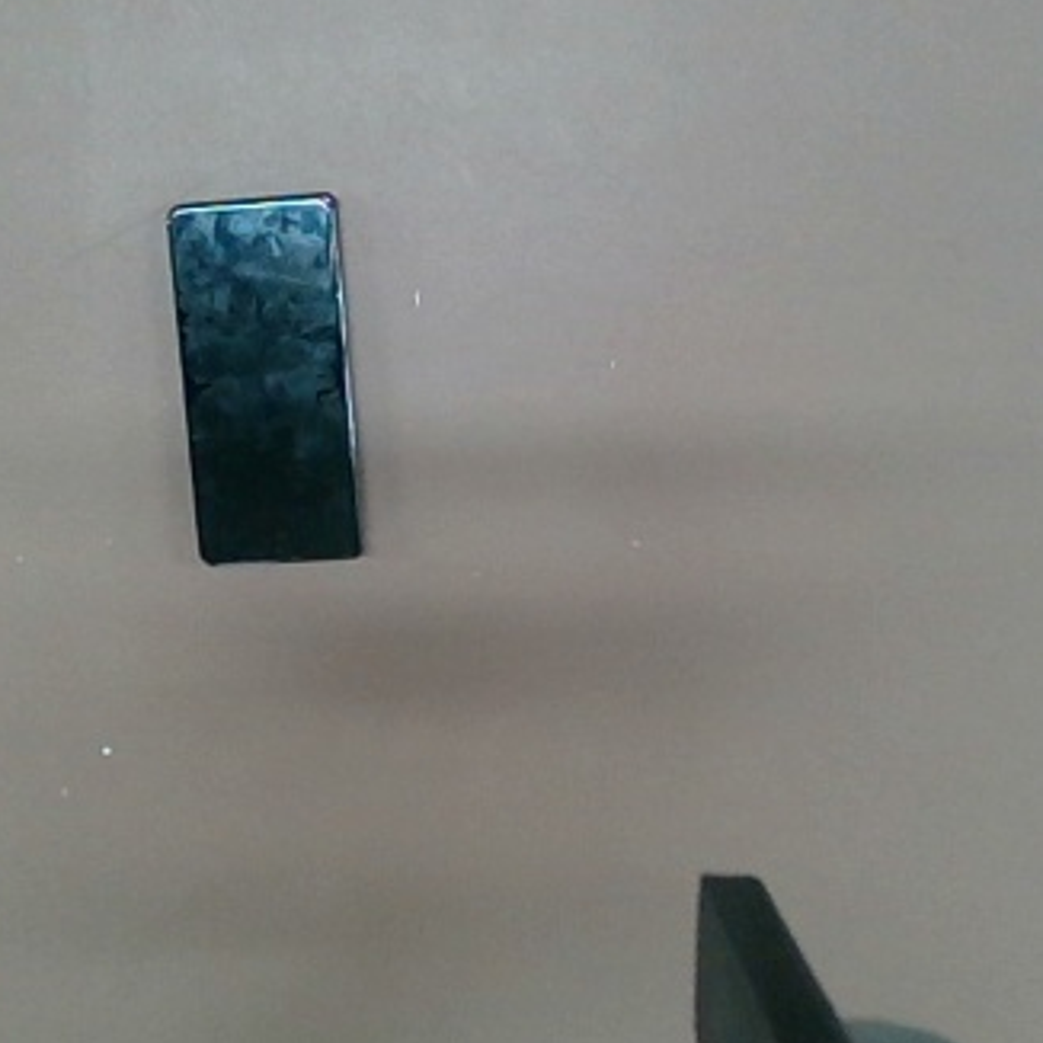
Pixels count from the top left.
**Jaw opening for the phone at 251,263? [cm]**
7.0 centimetres

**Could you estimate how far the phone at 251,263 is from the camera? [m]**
0.525 metres

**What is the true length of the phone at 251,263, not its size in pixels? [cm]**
15.7 centimetres

